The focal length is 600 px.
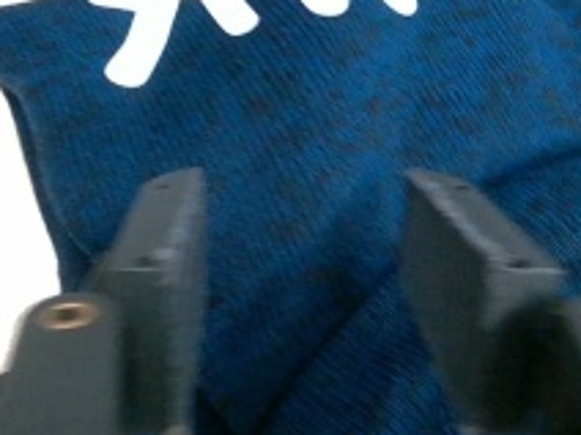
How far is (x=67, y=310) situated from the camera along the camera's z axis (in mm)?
67

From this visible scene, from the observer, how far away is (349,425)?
102 mm

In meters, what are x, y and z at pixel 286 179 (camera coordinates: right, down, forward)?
(-0.001, -0.009, 0.134)

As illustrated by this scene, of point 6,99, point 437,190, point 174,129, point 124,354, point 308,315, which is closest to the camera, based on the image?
point 124,354

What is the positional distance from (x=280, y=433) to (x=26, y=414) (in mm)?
77

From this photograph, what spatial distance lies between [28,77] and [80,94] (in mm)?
15

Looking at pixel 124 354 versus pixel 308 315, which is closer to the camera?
pixel 124 354

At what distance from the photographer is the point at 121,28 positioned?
0.15 m

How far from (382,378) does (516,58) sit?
98mm

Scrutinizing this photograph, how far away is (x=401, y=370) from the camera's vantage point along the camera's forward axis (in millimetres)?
102

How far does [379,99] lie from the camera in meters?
0.14

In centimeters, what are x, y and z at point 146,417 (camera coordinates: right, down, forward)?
(-1.8, 2.5, 7.5)

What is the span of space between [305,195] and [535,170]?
58 mm

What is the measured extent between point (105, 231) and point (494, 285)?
7.7 cm

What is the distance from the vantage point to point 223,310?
0.12 m

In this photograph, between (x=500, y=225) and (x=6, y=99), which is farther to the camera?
(x=6, y=99)

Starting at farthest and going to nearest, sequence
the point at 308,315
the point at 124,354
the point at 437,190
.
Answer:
the point at 308,315 > the point at 437,190 > the point at 124,354

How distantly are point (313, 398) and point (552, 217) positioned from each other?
0.06 m

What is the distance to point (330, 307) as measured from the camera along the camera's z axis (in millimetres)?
115

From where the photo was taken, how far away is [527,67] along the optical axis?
156mm

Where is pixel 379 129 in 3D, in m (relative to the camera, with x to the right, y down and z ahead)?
(0.021, -0.021, 0.141)

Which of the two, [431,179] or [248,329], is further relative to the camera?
[248,329]

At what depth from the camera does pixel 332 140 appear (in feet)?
0.45
